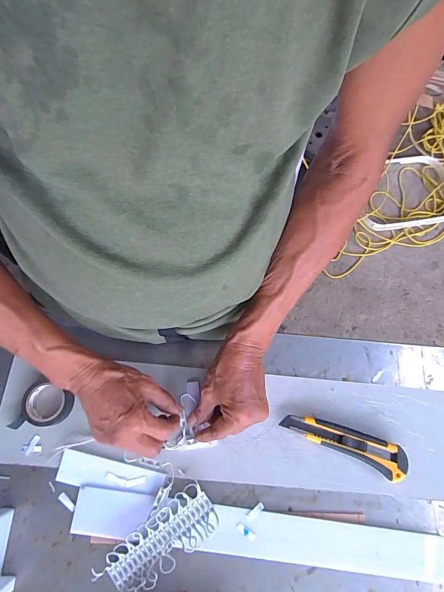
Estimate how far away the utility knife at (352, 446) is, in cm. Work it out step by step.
Edges: (288, 415), (407, 474)
Physical span parallel to the image plane ≈ 17.5 cm
Span in pixels = √((407 − 288)² + (474 − 415)²) = 133 px
Focal length ≈ 330 px
Distance = focal length × physical span / span in pixels = 330 × 17.5 / 133 = 43.4 cm
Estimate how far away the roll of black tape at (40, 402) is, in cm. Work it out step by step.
Edges: (7, 426), (74, 398)
Physical span parallel to the image plane ≈ 9.5 cm
Span in pixels = √((74 − 7)² + (426 − 398)²) = 73 px
Distance = focal length × physical span / span in pixels = 330 × 9.5 / 73 = 42.9 cm
